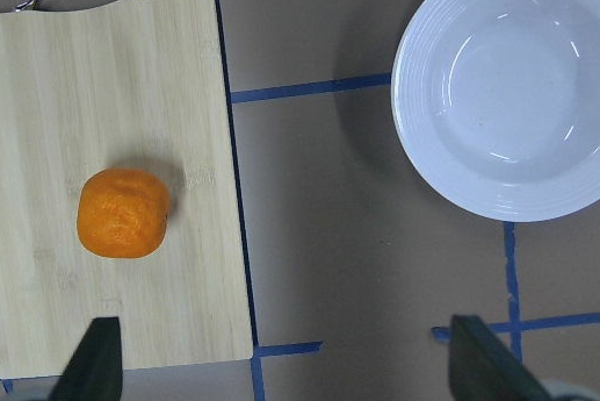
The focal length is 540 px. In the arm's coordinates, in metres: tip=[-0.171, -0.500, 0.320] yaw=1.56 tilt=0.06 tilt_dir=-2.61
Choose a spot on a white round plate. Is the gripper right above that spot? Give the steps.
White round plate: pixel (499, 70)
Going straight down, the gripper lands at: (267, 178)
Offset right in the picture ~ 0.202 m
Offset up in the picture ~ 0.092 m
Picture right, in the arm's axes = (cos(yaw), sin(yaw)) = (cos(1.56), sin(1.56)) = (0.011, 1.000)
Picture up, in the arm's axes = (-sin(yaw), cos(yaw)) = (-1.000, 0.011)
Move = offset right * picture right + offset up * picture up = 0.202 * (0.011, 1.000) + 0.092 * (-1.000, 0.011) = (-0.090, 0.203) m
New position = tip + move = (-0.171, -0.500) + (-0.090, 0.203) = (-0.261, -0.297) m
Distance to move = sqrt((-0.090)**2 + 0.203**2) = 0.222 m
Lined up (within 0.02 m)? 0.222 >= 0.02, so no
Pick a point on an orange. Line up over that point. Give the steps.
Orange: pixel (125, 203)
Going straight down, the gripper lands at: (267, 178)
Offset right in the picture ~ -0.110 m
Offset up in the picture ~ -0.008 m
Picture right, in the arm's axes = (cos(yaw), sin(yaw)) = (cos(1.56), sin(1.56)) = (0.011, 1.000)
Picture up, in the arm's axes = (-sin(yaw), cos(yaw)) = (-1.000, 0.011)
Move = offset right * picture right + offset up * picture up = -0.110 * (0.011, 1.000) + (-0.008) * (-1.000, 0.011) = (0.007, -0.110) m
New position = tip + move = (-0.171, -0.500) + (0.007, -0.110) = (-0.164, -0.610) m
Distance to move = sqrt(0.007**2 + (-0.110)**2) = 0.110 m
Lined up already (within 0.02 m)? 0.110 >= 0.02, so no
